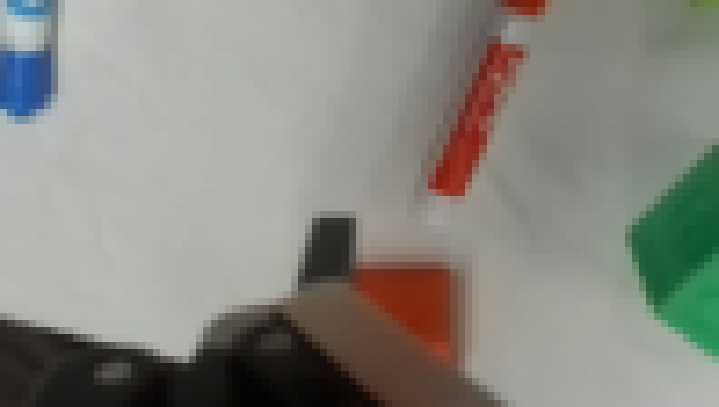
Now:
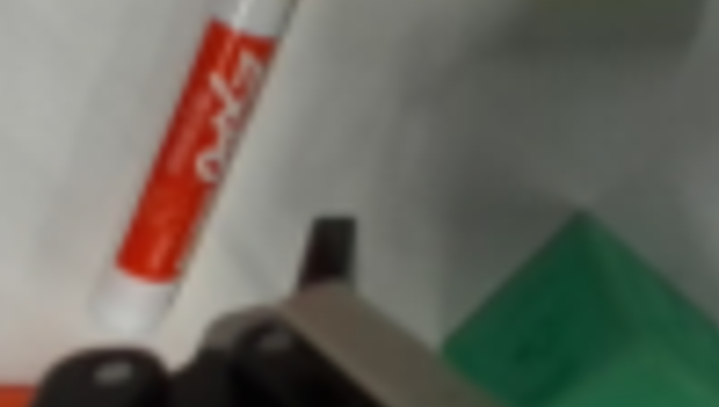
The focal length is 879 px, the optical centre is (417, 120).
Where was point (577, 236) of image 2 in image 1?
[717, 157]
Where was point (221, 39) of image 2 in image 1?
[497, 50]
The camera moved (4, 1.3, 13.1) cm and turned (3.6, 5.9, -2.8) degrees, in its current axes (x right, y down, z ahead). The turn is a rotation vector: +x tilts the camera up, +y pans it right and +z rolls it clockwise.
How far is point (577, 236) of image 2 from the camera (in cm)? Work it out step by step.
Match in image 1: (717, 157)
Lens distortion: small
Without the rotation = (717, 157) rotated by (-3.6, -5.9, 2.8) degrees = (617, 223)
Disparity in x = 617 - 577 = 40 px
Pixels from centre = 617 - 417 = 200 px
Depth = (focal length · move right - pixels from centre · move ahead) / disparity = (879 · 4 - 200 · 13.1) / 40 = (3516 - 2620) / 40 = 896 / 40 = 22.4 cm
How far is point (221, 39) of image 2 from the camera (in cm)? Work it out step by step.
Match in image 1: (497, 50)
Lens distortion: small
Without the rotation = (497, 50) rotated by (-3.6, -5.9, 2.8) degrees = (408, 107)
Disparity in x = 408 - 221 = 187 px
Pixels from centre = 408 - 417 = -9 px
Depth = (focal length · move right - pixels from centre · move ahead) / disparity = (879 · 4 - (-9) · 13.1) / 187 = (3516 - (-117.9)) / 187 = 3633.9 / 187 = 19.4 cm
